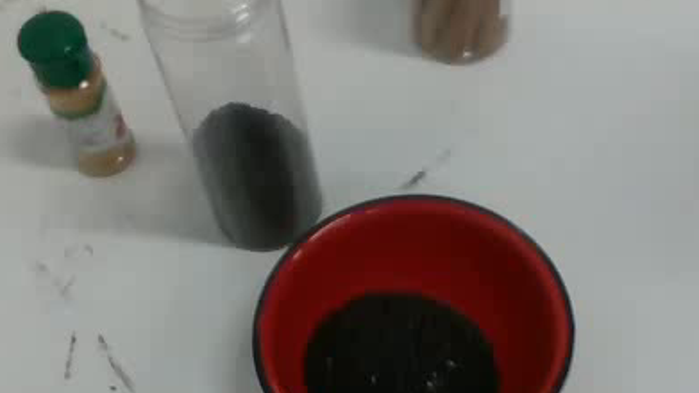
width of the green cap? ~3.2 cm
